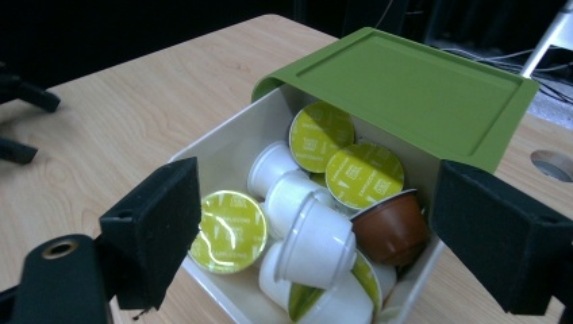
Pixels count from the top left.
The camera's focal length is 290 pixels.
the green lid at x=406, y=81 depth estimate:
20.3 centimetres
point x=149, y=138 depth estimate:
34.3 centimetres
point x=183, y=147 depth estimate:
33.4 centimetres
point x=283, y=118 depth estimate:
22.6 centimetres
